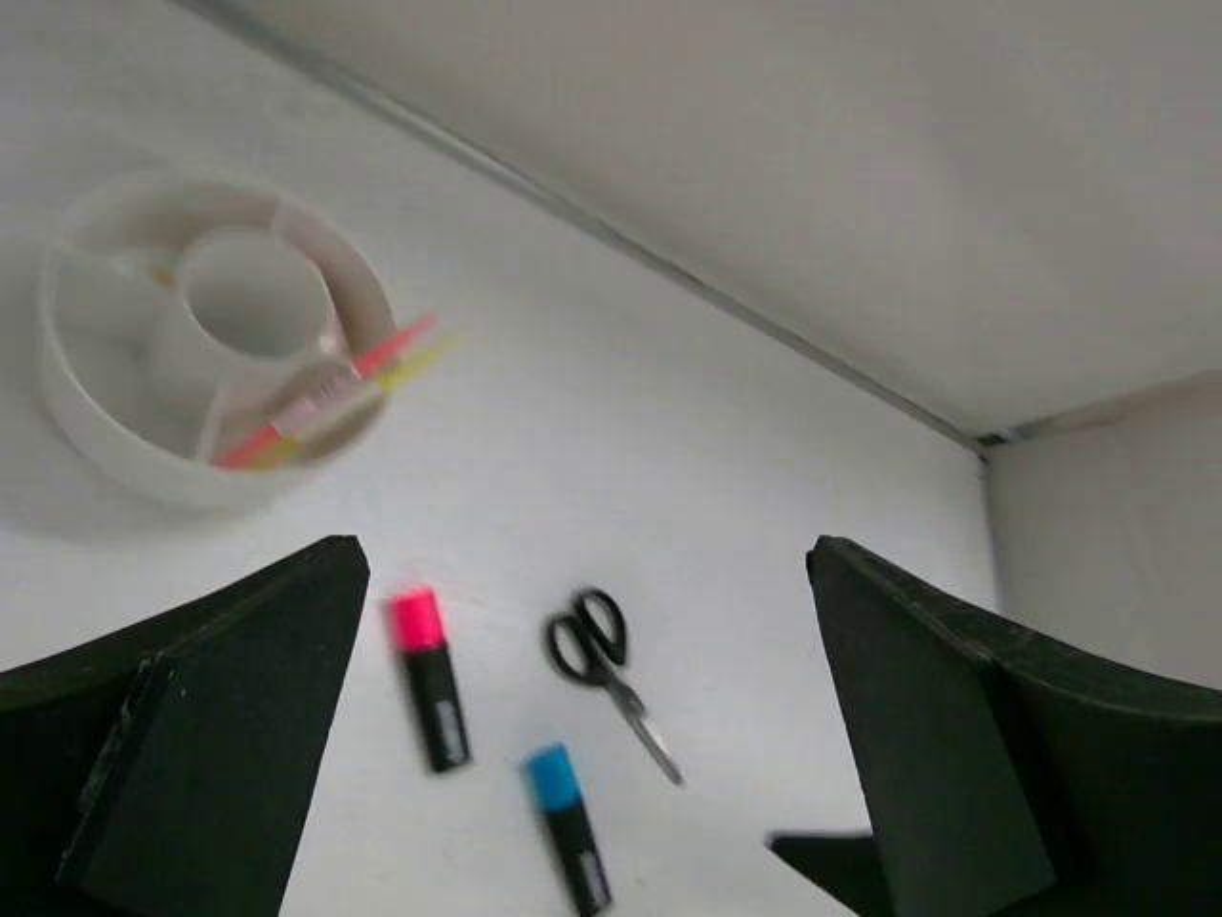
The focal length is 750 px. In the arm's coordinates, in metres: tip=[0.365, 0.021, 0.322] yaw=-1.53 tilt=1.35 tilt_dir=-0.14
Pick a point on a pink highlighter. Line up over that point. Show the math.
Pink highlighter: at (422, 644)
Where the gripper would land: (232, 690)
Gap right in the image ≈ 0.093 m
Gap up in the image ≈ 0.030 m
Image right, in the arm's axes = (cos(yaw), sin(yaw)) = (cos(-1.53), sin(-1.53)) = (0.041, -0.999)
Image up, in the arm's axes = (-sin(yaw), cos(yaw)) = (0.999, 0.041)
Move = gap right × image right + gap up × image up = 0.093 × (0.041, -0.999) + 0.030 × (0.999, 0.041) = (0.034, -0.092) m
New position = tip + move = (0.365, 0.021) + (0.034, -0.092) = (0.399, -0.071) m
Distance to move = √(0.034² + (-0.092)²) = 0.098 m
Lined up already (within 0.02 m)? 0.098 ≥ 0.02, so no
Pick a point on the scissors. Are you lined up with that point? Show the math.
Scissors: at (596, 625)
Where the gripper would land: (232, 690)
Gap right in the image ≈ 0.225 m
Gap up in the image ≈ 0.058 m
Image right, in the arm's axes = (cos(yaw), sin(yaw)) = (cos(-1.53), sin(-1.53)) = (0.041, -0.999)
Image up, in the arm's axes = (-sin(yaw), cos(yaw)) = (0.999, 0.041)
Move = gap right × image right + gap up × image up = 0.225 × (0.041, -0.999) + 0.058 × (0.999, 0.041) = (0.067, -0.222) m
New position = tip + move = (0.365, 0.021) + (0.067, -0.222) = (0.432, -0.201) m
Distance to move = √(0.067² + (-0.222)²) = 0.232 m
Lined up (within 0.02 m)? 0.232 ≥ 0.02, so no
